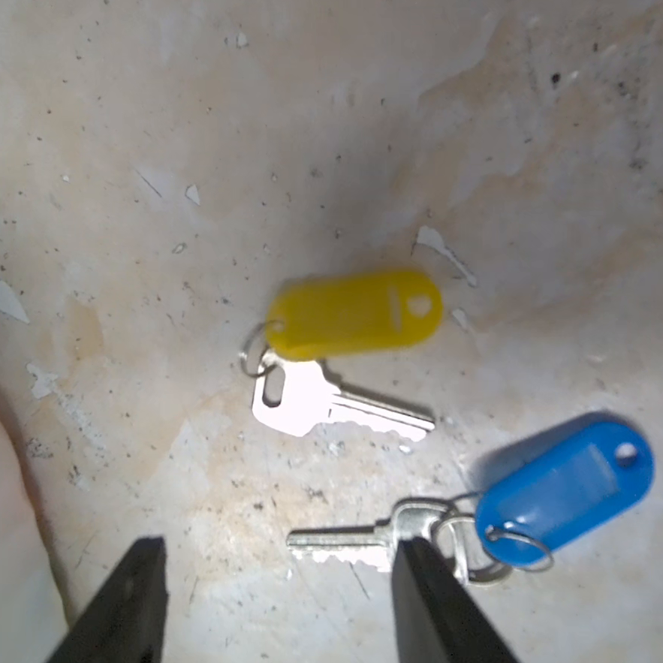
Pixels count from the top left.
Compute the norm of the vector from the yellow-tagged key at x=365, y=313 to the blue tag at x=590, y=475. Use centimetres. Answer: 6.9 centimetres
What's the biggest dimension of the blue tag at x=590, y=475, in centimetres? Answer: around 4.8 centimetres
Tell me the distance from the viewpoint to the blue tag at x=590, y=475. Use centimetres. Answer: Maybe 13.1 centimetres.
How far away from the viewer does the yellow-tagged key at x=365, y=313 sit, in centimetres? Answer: About 13.9 centimetres from the camera.
